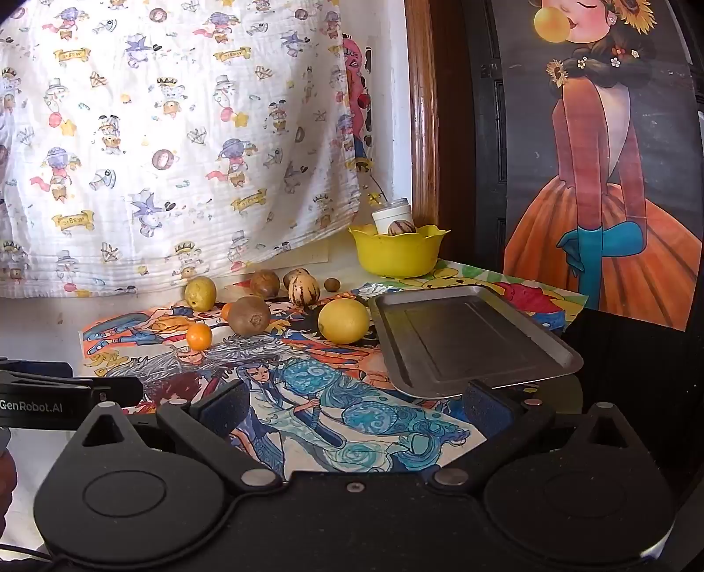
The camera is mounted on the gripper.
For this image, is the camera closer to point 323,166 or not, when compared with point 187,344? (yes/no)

no

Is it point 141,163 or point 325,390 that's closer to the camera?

point 325,390

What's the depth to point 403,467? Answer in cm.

19.3

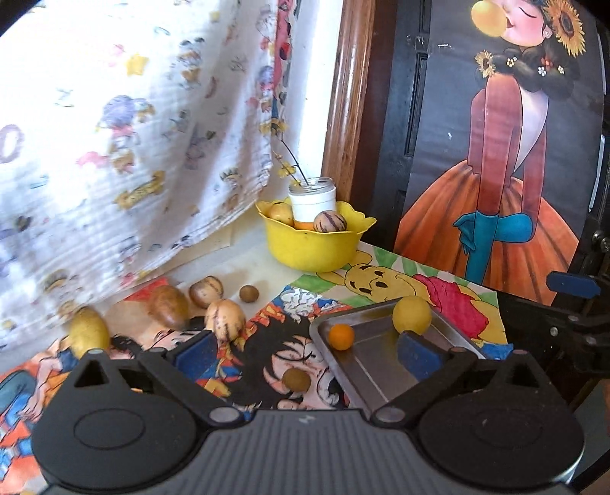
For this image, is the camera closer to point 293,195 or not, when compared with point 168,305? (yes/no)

no

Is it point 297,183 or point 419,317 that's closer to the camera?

point 419,317

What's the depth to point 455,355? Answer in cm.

8.8

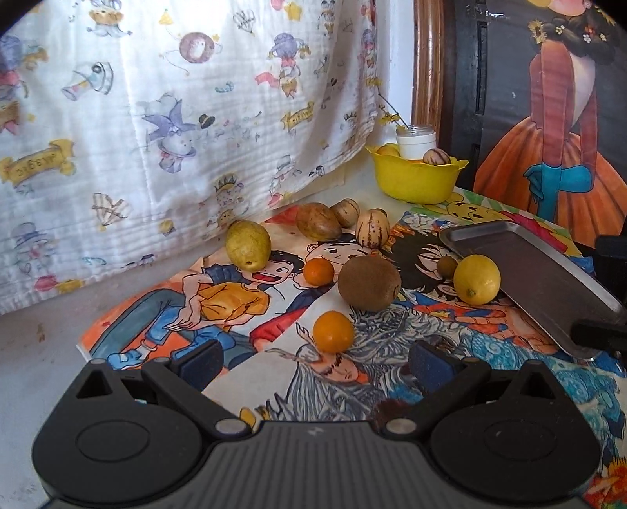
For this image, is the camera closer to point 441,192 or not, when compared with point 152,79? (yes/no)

no

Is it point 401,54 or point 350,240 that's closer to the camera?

point 350,240

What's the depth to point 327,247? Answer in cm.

40.3

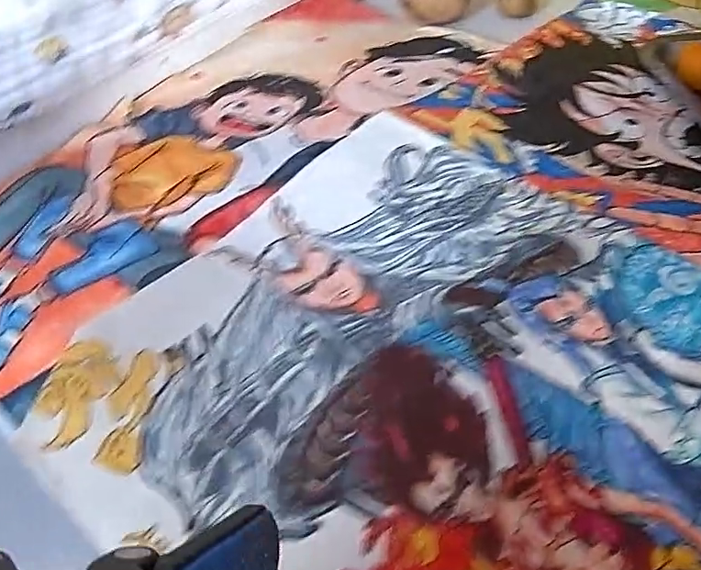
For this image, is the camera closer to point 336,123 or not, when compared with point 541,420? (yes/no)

no

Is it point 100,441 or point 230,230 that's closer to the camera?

point 100,441

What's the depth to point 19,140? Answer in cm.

37.0

